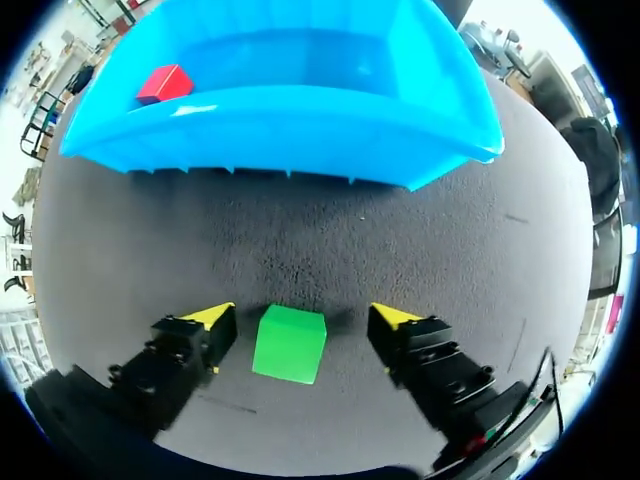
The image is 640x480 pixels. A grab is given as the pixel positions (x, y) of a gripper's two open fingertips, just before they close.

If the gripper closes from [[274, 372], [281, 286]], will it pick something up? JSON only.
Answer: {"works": true}

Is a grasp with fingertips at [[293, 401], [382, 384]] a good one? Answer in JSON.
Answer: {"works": false, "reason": "misses"}

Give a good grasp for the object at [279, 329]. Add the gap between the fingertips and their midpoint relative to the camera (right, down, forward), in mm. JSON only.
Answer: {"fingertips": [[245, 324], [340, 344]], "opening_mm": 52, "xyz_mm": [-9, 55, 103]}

